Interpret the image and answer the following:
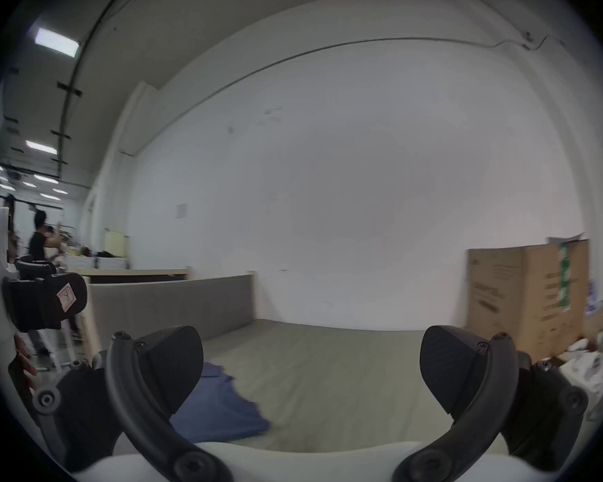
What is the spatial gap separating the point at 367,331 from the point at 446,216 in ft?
2.87

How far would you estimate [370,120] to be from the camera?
121.5 centimetres

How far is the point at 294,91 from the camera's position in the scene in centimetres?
148.7

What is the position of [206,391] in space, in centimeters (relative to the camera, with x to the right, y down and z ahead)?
(-34.2, 53.2, 50.6)

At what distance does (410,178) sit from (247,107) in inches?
68.52

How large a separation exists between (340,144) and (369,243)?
74.2 cm

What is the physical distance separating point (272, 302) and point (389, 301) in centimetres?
85.0

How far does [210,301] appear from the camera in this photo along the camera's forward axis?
105.9 cm

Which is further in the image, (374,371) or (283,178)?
(283,178)

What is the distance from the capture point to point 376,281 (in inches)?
45.36

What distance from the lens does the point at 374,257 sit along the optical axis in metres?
1.17

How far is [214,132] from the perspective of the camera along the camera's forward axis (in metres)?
1.86

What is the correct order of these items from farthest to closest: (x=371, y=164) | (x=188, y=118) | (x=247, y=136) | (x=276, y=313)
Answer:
1. (x=188, y=118)
2. (x=247, y=136)
3. (x=276, y=313)
4. (x=371, y=164)

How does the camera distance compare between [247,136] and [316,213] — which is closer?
[316,213]

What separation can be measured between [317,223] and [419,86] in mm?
1431

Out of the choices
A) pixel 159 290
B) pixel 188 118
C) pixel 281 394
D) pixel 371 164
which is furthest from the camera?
pixel 188 118

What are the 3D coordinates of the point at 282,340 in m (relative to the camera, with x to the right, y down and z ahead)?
(-0.112, 0.571, 1.031)

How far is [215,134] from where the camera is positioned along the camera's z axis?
1848 millimetres

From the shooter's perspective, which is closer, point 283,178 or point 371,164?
point 371,164

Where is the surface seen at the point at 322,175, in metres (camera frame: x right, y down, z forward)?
(0.149, -0.466, 1.338)

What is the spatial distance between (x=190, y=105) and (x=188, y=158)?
1.10 metres

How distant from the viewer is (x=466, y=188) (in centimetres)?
93.3

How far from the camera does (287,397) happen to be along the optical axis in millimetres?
521
